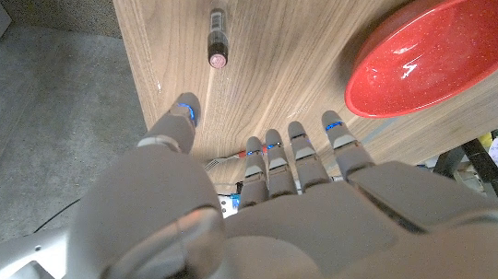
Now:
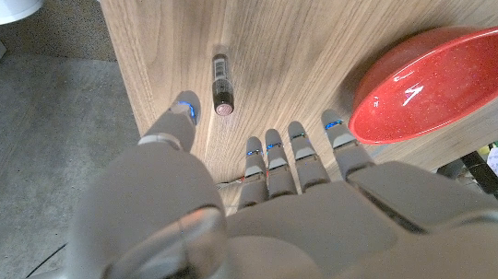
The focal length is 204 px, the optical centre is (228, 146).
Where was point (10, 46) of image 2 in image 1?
[15, 17]
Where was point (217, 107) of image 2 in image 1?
[211, 58]
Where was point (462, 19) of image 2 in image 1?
out of view
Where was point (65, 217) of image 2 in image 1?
[68, 187]
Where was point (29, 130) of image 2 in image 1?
[33, 101]
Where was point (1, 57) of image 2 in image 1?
[6, 28]
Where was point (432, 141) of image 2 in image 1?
[433, 124]
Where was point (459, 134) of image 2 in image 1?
[461, 118]
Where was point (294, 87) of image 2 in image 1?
[293, 54]
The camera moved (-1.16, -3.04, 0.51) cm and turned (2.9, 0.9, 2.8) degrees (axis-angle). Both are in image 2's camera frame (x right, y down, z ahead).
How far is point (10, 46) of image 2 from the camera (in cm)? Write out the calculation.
Match in image 1: (15, 17)
Lens distortion: small, but non-square pixels can throw off triangulation
Depth by eye: about 110.5 cm
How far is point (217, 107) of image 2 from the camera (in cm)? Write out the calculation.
Match in image 1: (211, 58)
Lens distortion: small, but non-square pixels can throw off triangulation
Depth by eye: about 17.7 cm
